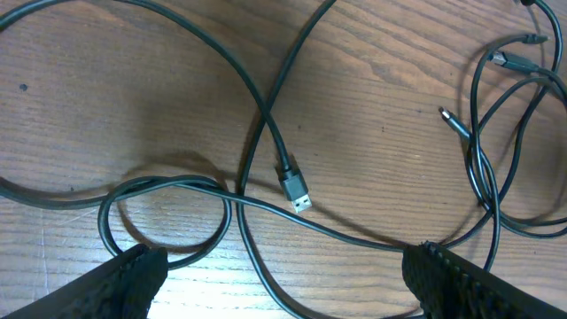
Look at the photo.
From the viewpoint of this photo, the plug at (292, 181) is 0.19m away.
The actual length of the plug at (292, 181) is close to 0.03m.
